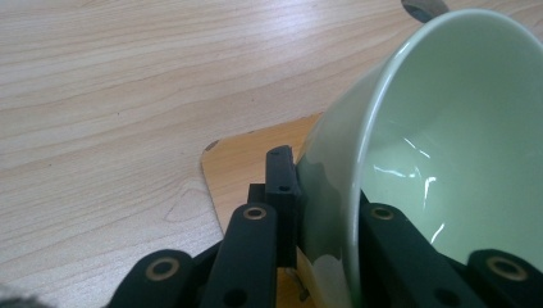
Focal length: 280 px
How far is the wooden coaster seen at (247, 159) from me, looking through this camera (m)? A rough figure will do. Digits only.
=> 0.16
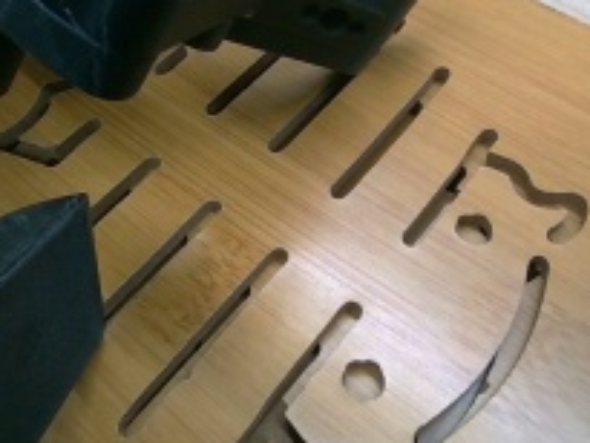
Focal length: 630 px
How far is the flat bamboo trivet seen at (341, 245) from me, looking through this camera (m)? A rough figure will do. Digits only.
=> 0.11
